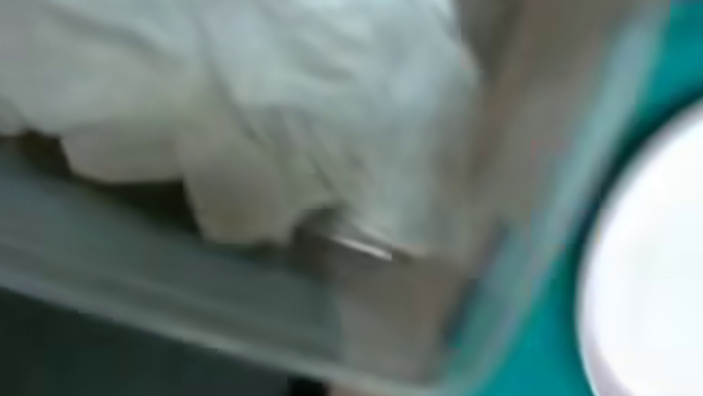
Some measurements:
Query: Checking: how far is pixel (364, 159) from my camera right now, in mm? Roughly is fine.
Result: Estimated at 271 mm.
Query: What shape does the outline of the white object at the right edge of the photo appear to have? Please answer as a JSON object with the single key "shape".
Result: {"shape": "round"}
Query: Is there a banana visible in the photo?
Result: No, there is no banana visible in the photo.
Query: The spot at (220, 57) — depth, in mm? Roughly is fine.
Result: Close to 259 mm.
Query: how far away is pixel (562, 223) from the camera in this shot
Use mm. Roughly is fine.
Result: Roughly 195 mm.
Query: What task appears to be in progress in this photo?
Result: It appears that a pale, crumpled, cloth-like item is being placed into or taken out of a translucent container, although the blur makes it impossible to be certain.
